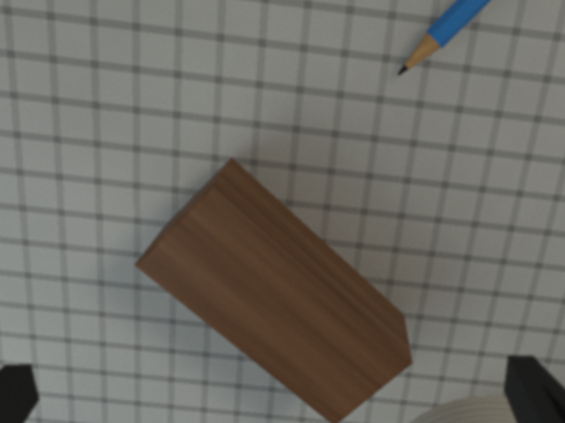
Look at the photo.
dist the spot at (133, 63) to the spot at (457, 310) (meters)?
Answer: 0.157m
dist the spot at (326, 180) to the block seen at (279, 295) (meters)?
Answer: 0.049m
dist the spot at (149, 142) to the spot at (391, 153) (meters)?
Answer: 0.090m
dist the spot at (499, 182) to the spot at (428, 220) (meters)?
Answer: 0.031m
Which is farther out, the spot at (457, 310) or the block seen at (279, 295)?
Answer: the spot at (457, 310)
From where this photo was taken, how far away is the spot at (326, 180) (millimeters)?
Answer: 225mm
